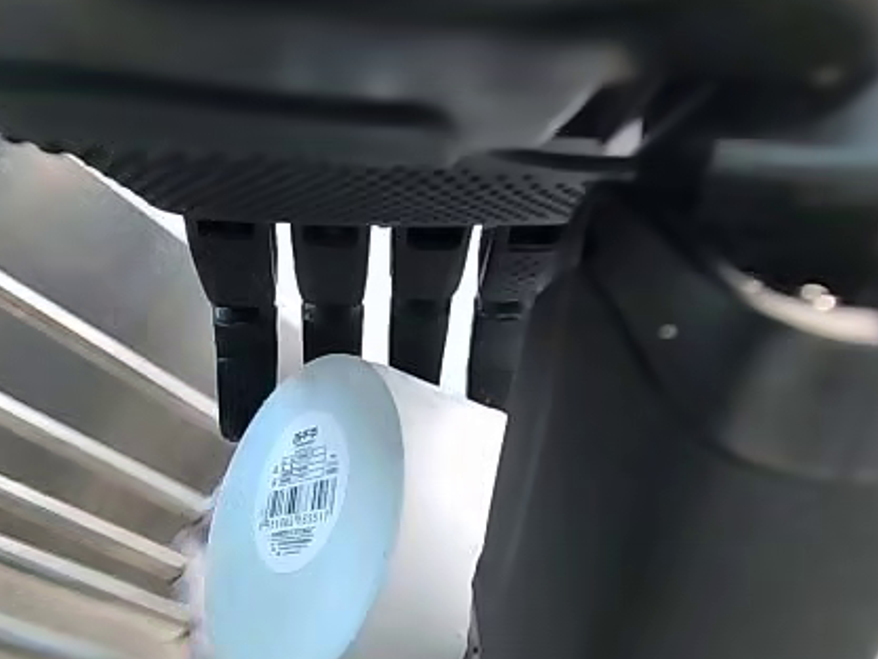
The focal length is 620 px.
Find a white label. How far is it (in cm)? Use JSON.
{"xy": [300, 500], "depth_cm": 11.0}
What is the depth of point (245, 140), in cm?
5.5
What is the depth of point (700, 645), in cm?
5.1
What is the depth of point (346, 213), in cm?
8.6
